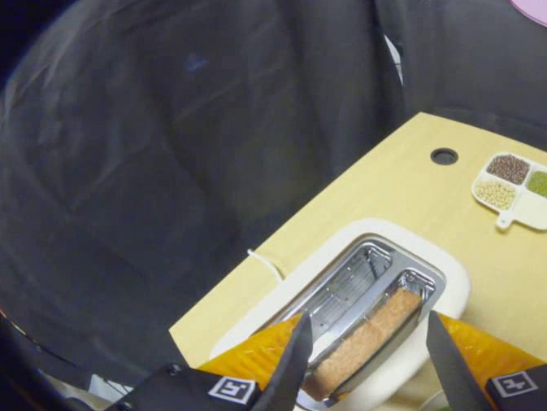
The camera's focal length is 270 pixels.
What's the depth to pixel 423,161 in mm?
about 441 millimeters
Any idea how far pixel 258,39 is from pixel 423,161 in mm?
about 458 millimeters
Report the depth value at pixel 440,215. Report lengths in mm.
about 344 millimeters
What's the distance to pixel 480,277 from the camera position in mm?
about 250 millimeters
